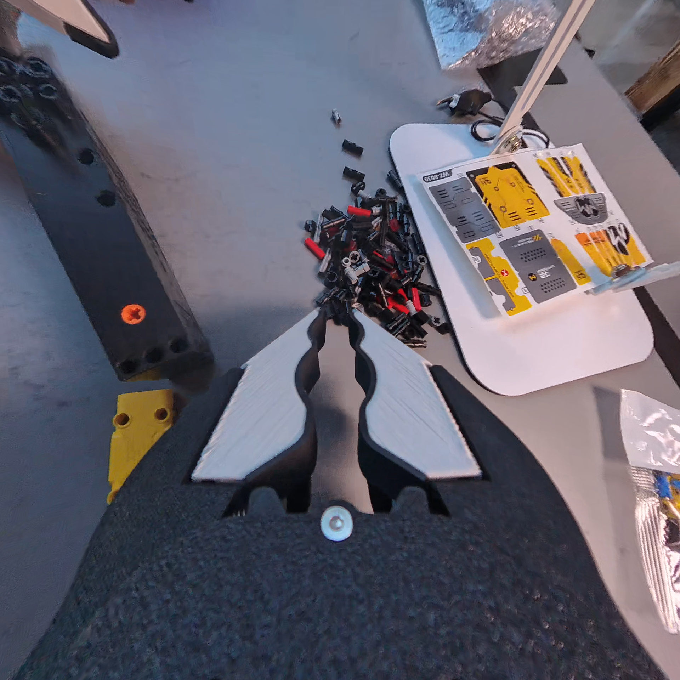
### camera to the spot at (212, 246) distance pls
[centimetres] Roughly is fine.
Around 17 centimetres

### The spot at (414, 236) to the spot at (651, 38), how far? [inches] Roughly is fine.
Around 138 inches

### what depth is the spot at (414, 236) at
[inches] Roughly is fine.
Around 8 inches

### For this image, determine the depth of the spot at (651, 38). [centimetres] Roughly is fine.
Around 202 centimetres

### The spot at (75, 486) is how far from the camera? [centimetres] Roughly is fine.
Around 13 centimetres

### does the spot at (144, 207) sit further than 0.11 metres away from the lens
Yes

